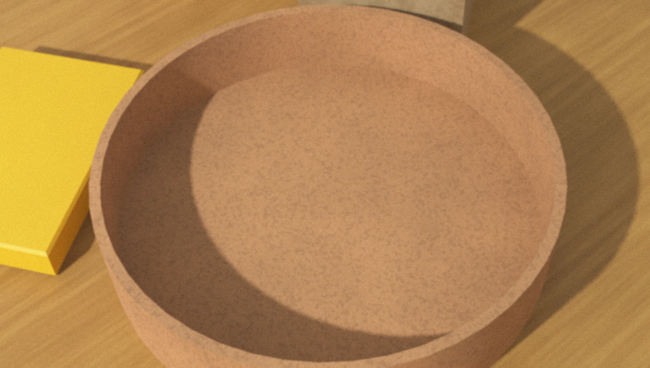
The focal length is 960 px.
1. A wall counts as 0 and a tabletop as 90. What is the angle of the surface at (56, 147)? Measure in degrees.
90
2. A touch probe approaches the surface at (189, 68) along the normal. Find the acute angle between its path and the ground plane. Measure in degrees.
0
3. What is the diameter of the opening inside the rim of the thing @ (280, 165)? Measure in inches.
4.4
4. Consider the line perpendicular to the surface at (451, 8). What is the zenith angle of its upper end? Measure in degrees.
90
